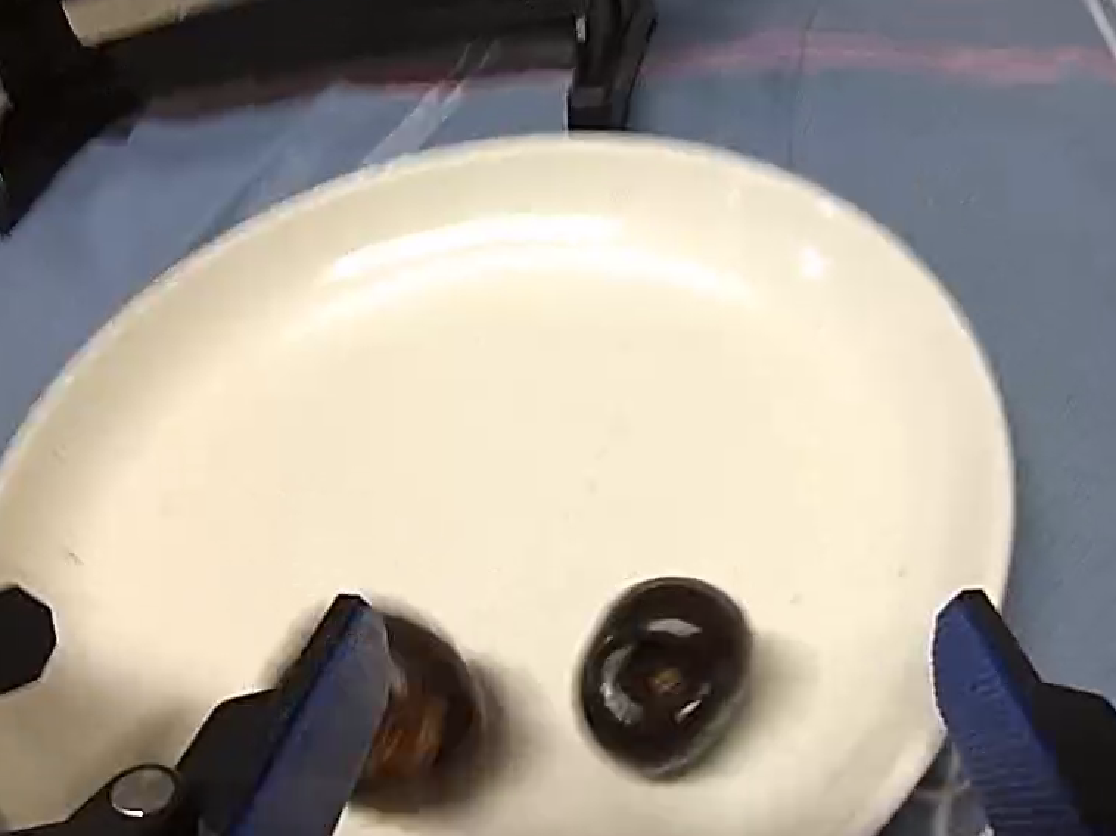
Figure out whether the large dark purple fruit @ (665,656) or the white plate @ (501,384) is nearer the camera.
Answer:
That's the large dark purple fruit.
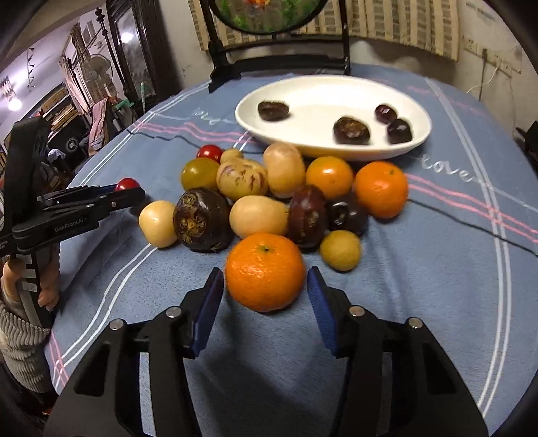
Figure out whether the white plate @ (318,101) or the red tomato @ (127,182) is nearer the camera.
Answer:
That's the red tomato.
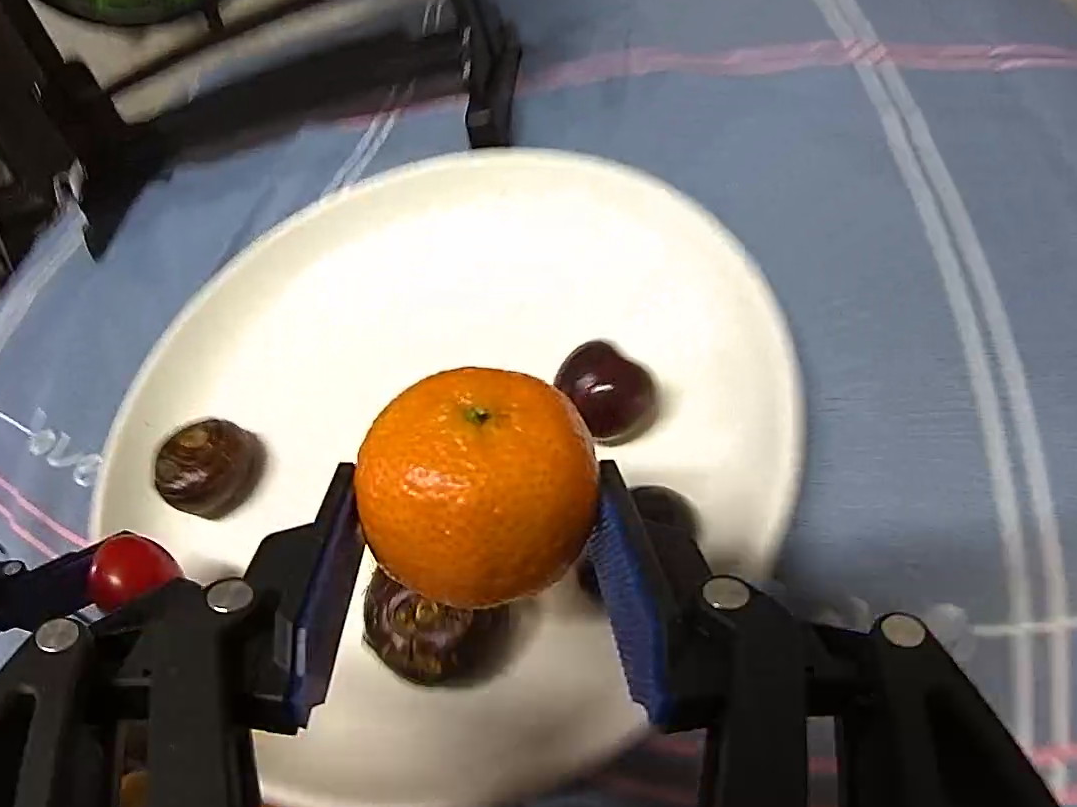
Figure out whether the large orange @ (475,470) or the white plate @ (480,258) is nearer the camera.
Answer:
That's the large orange.
